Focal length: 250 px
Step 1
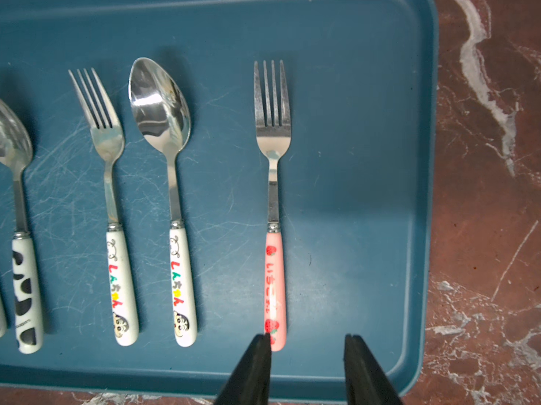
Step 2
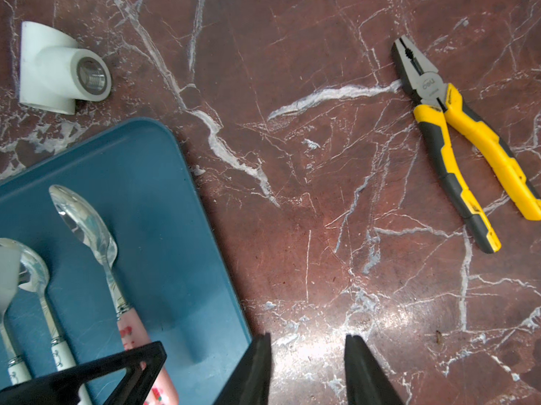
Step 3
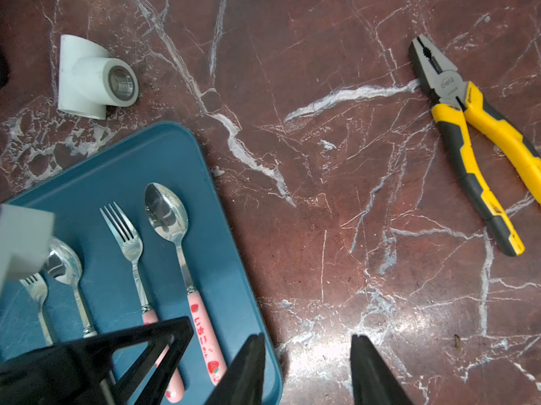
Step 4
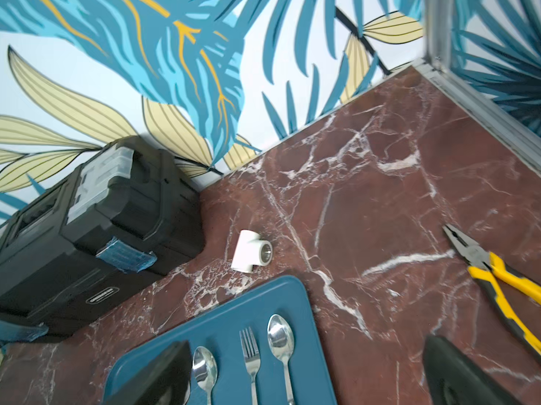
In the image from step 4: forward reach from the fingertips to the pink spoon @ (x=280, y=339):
15 cm
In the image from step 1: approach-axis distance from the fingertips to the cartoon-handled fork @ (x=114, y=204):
9 cm
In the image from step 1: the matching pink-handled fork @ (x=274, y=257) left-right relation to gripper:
left
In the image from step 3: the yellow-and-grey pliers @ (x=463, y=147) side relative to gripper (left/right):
right
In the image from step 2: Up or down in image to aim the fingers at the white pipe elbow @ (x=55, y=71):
up
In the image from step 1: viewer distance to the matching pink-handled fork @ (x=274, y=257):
17 cm
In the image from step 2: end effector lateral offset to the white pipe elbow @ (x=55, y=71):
left by 20 cm
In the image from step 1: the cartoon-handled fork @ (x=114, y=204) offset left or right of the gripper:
left by 14 cm
